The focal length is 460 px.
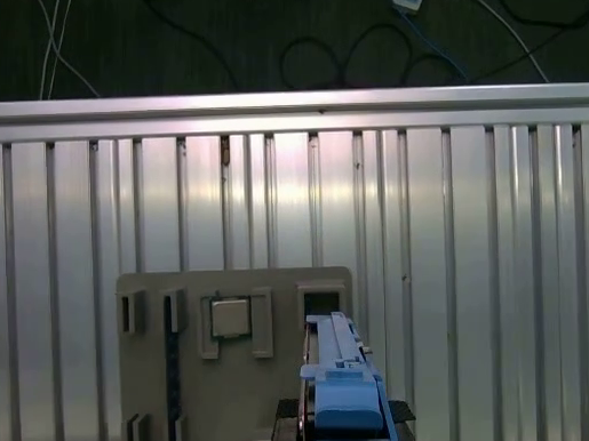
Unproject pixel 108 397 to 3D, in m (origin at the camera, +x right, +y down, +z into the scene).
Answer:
(-0.169, 0.160, 0.405)

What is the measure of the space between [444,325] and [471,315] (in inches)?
1.03

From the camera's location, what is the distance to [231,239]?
41.2cm

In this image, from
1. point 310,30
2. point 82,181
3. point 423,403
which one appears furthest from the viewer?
point 310,30

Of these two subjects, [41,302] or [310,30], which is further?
[310,30]

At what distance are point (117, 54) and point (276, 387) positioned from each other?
47.00 inches

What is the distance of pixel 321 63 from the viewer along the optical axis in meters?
1.264

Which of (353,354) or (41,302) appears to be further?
(41,302)

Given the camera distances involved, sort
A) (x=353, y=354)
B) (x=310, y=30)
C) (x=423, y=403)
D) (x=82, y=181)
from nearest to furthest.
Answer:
(x=353, y=354)
(x=423, y=403)
(x=82, y=181)
(x=310, y=30)

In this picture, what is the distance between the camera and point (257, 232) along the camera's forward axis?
409 mm

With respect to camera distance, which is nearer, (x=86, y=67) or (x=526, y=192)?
(x=526, y=192)

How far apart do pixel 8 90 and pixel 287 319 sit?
4.269 feet

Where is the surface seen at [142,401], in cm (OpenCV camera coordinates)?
(-13.5, 16.1, 39.7)

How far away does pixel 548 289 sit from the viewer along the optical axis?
0.396 m

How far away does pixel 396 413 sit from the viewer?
0.453 ft

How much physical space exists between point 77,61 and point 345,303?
49.06 inches

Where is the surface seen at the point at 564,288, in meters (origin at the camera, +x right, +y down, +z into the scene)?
(0.244, 0.061, 0.396)

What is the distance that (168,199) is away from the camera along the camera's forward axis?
16.32 inches

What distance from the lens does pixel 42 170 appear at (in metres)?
0.421

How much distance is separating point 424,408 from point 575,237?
0.207 meters

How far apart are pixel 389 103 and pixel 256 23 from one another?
0.988 metres

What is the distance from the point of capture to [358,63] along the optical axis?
1260mm

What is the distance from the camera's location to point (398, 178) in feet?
1.341
